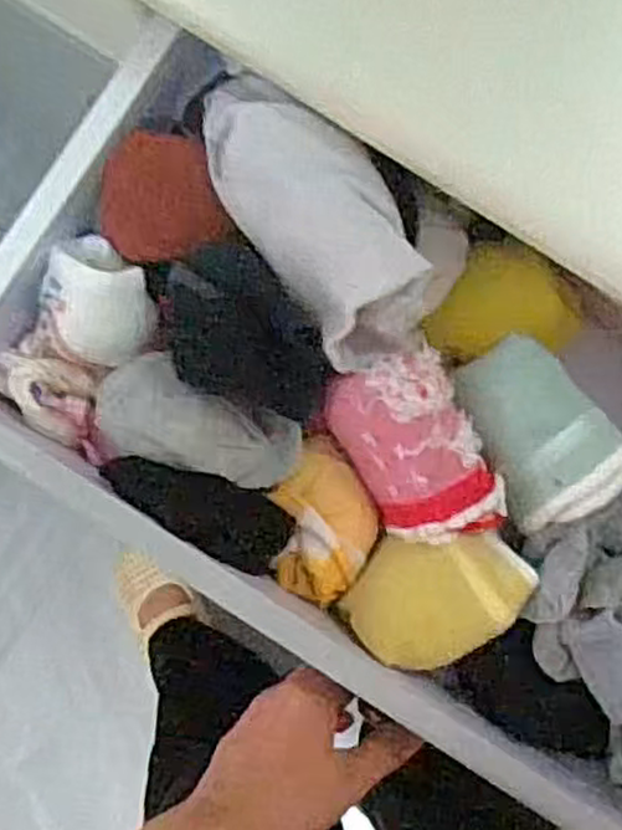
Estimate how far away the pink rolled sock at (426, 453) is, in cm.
42.7
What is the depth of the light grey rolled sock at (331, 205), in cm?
43.1
